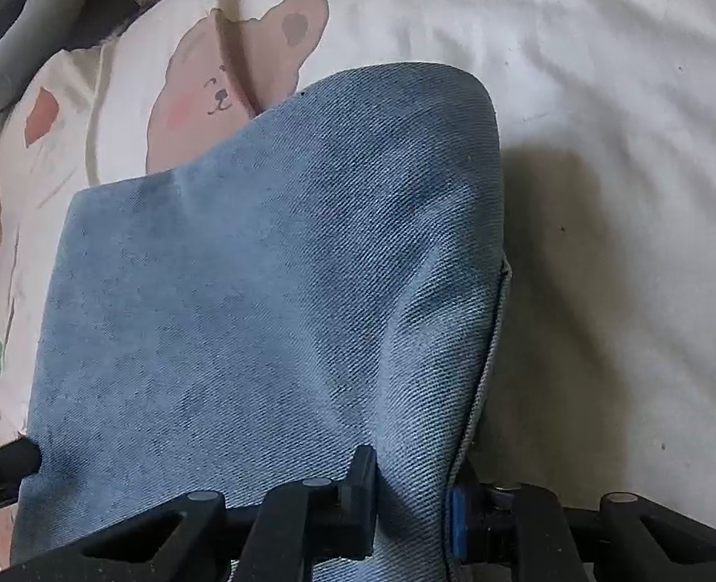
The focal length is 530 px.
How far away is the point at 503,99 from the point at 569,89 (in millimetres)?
28

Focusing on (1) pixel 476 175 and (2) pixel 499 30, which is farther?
(2) pixel 499 30

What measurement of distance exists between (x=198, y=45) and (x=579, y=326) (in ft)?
1.237

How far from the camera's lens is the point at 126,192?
240mm

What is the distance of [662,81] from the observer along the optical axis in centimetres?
16.1

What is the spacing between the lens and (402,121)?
140 mm

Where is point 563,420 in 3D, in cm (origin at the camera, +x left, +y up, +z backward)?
(-6.4, -4.0, -15.2)

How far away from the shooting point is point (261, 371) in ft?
0.551

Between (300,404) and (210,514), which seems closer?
(210,514)

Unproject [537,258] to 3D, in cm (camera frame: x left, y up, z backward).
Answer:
(-6.1, 1.2, -17.4)

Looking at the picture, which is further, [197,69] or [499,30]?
[197,69]

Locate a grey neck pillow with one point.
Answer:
(8, 40)

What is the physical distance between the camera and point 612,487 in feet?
0.447

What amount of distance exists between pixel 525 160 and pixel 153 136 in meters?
0.310

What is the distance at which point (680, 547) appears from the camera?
0.206 ft

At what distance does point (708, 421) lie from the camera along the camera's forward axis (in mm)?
124

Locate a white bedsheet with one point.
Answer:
(669, 138)

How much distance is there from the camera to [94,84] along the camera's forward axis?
1.715 feet

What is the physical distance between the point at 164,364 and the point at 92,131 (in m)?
0.403
